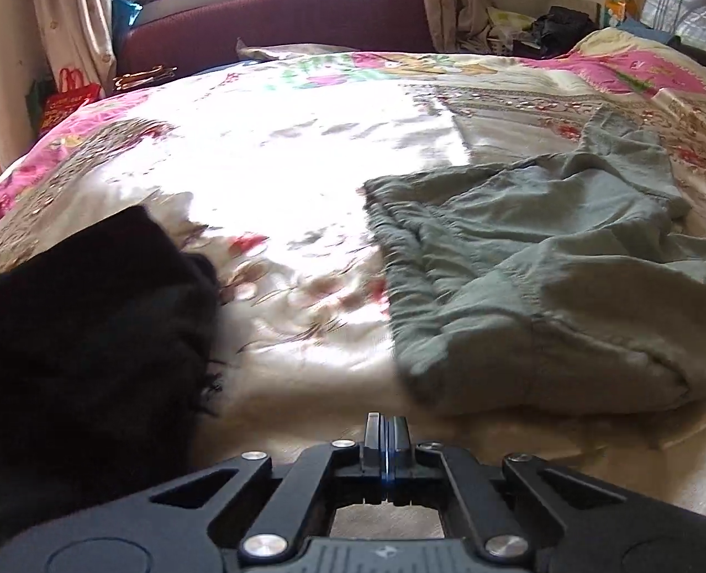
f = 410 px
Work out whether the black garment at (67, 342) or the waistband at (410, 254) is the more distant one. The waistband, by depth.
Work out whether the flowered bedspread at (299, 210) or the green pants at (575, 287) is the more distant one. The flowered bedspread, by depth.
Work out whether the surface at (75, 308) or the surface at (412, 137) is the more distant one. The surface at (412, 137), by depth.
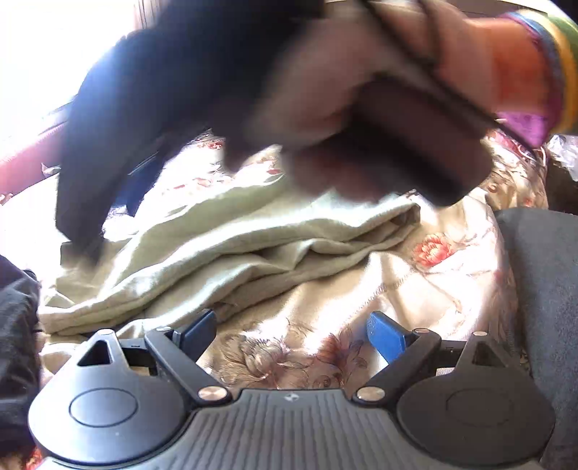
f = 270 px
Work out whether the floral bedspread at (433, 289) or the surface at (266, 386) is the more distant one. The floral bedspread at (433, 289), by depth.
Work out whether the surface at (454, 332) or the surface at (439, 180) is the more distant one. The surface at (454, 332), by depth.
Work out whether the surface at (309, 383) or the surface at (401, 101) is the more distant one. The surface at (309, 383), by depth.
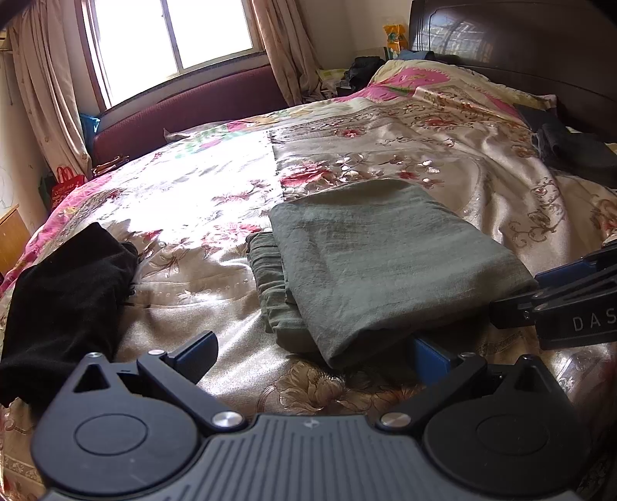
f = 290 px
Work out whether the flowered satin bedspread at (501, 200) or the grey-green pants at (385, 266) is the more distant one. The flowered satin bedspread, by depth.
Work out whether the black garment at (65, 293) or the maroon bench at (185, 112) is the more distant one. The maroon bench, by depth.
Work out whether the surface at (404, 202) or the surface at (440, 326) is the more distant one. The surface at (404, 202), by depth.
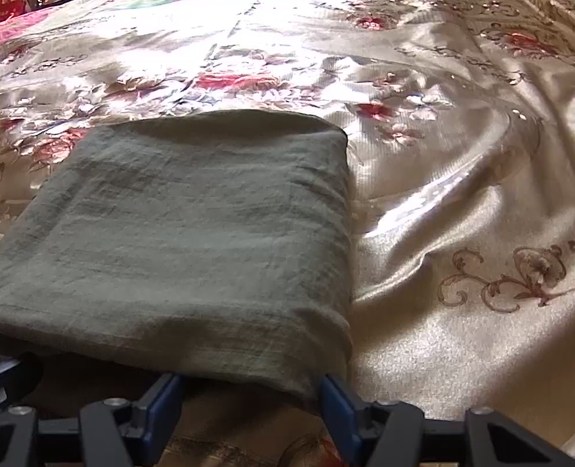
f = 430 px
Work out whether the flowered satin bedspread at (517, 180) or the grey-green pants at (184, 238) is the more distant one. The flowered satin bedspread, by depth.
Work out whether the surface at (540, 22) or the surface at (90, 447) is the more distant one. The surface at (540, 22), by depth.
Work out whether the surface at (158, 175) or the surface at (518, 148) is the more distant one. The surface at (518, 148), by depth.
